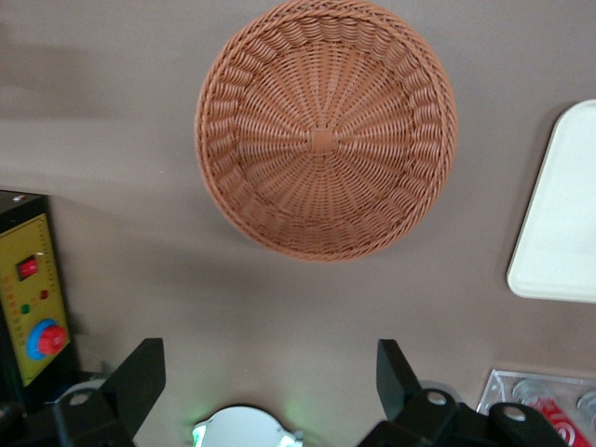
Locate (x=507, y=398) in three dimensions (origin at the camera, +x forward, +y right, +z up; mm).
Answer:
(592, 342, -280)

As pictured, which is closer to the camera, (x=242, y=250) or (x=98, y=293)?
(x=242, y=250)

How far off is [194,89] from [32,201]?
0.27 m

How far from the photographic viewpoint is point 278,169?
1.518 ft

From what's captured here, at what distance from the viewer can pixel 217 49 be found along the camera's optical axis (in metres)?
0.42

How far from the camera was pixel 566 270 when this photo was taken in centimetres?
50.4

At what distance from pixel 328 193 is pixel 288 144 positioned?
0.264 feet

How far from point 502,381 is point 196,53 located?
0.66 metres

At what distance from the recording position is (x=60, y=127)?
47.2 cm

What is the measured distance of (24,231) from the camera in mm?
472

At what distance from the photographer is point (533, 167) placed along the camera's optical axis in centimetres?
45.3

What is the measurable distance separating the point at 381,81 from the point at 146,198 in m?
0.34

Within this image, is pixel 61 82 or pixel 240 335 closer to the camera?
pixel 61 82

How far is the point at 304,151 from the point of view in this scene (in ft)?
1.48

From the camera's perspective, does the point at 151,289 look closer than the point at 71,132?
No

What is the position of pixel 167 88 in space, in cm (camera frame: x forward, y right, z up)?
(44.5, -16.5, 17.3)

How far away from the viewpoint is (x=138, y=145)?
475mm
